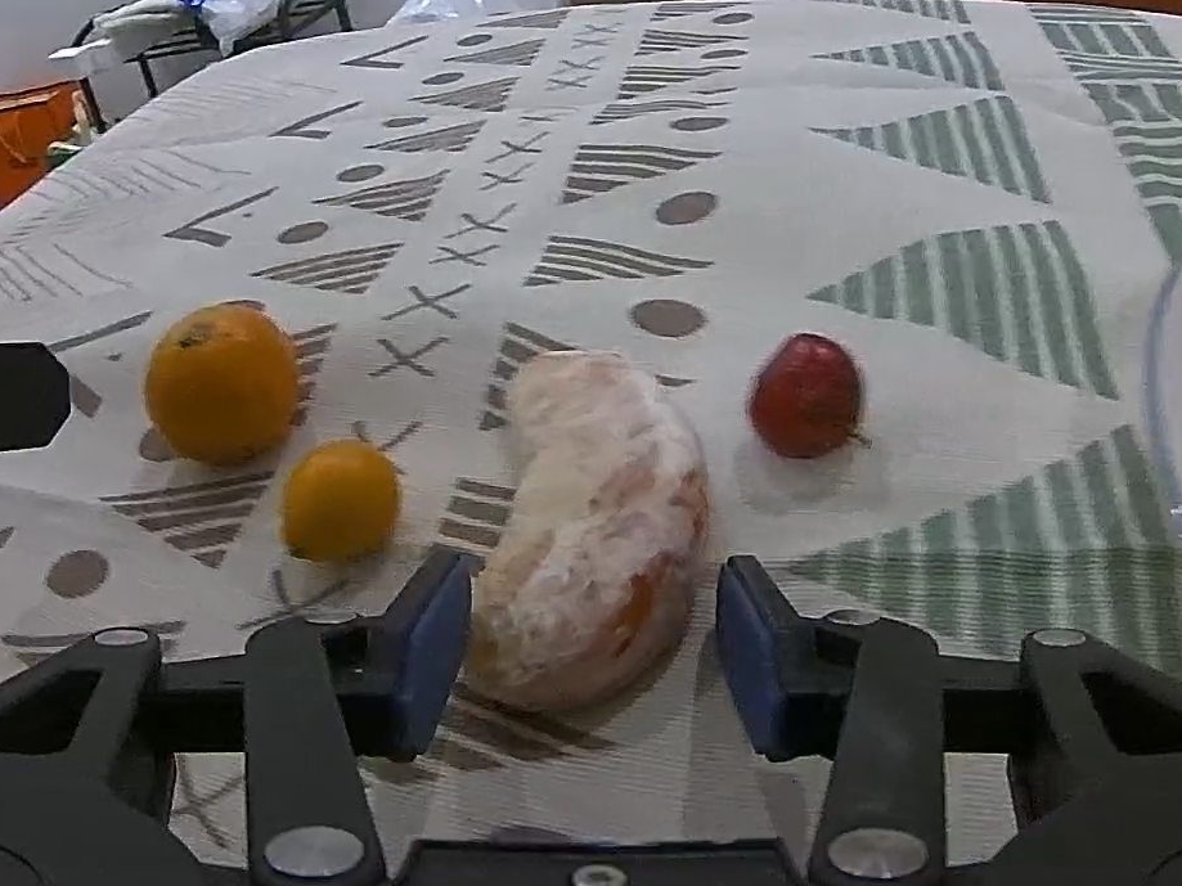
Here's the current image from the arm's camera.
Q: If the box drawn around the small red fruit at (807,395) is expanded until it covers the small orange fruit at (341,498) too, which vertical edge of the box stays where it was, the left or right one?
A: Right.
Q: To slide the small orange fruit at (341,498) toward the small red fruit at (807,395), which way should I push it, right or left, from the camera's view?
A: Right.
